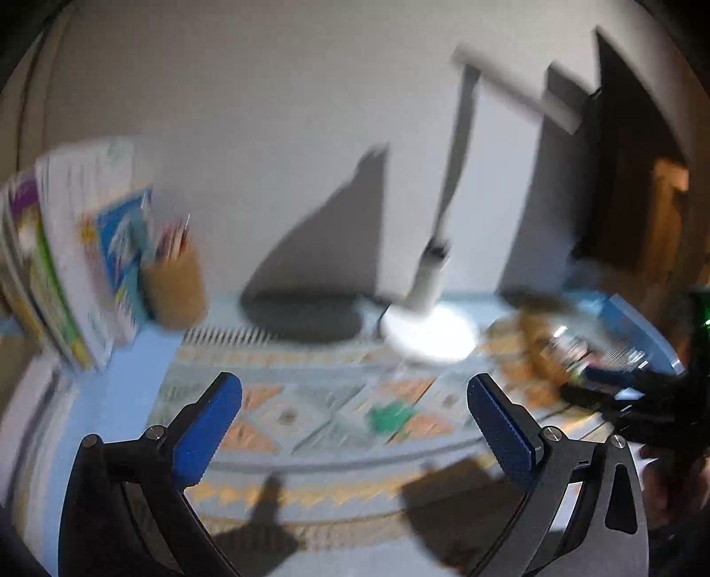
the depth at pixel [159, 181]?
around 0.323 meters

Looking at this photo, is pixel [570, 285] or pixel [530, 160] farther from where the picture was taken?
pixel [570, 285]

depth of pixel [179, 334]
around 0.355 meters

